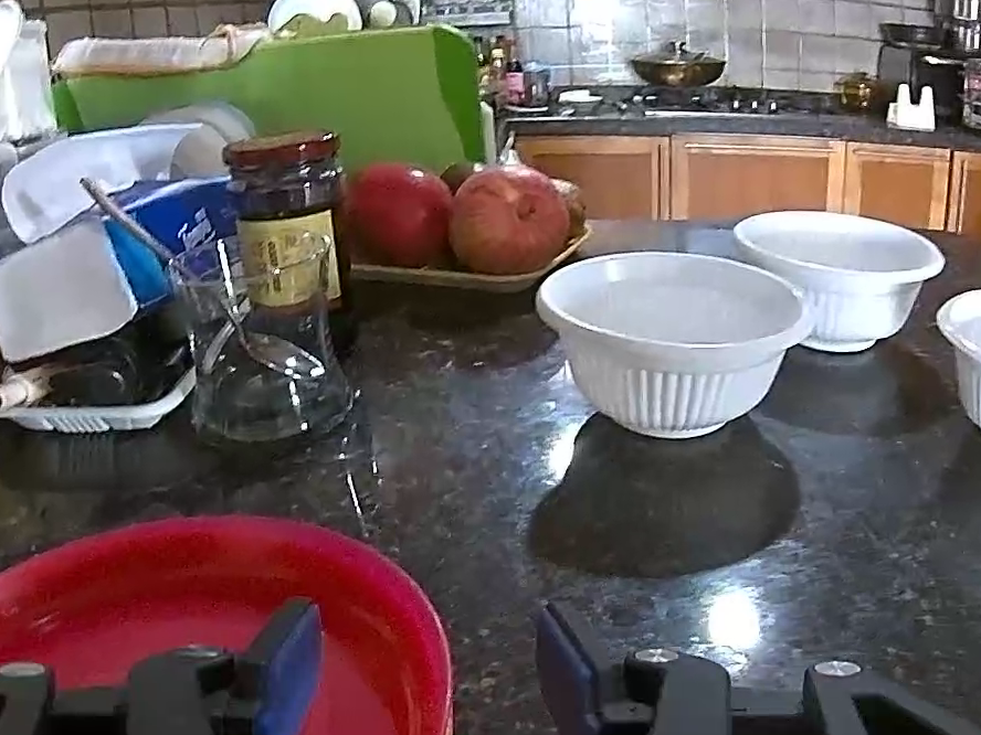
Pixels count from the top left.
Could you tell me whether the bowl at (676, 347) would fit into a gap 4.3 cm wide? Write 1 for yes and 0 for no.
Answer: 0
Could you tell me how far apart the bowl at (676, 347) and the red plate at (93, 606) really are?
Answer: Close to 241 mm.
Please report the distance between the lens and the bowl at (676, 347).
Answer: Maybe 314 mm.
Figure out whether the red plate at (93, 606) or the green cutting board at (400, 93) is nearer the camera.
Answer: The red plate, it seems.
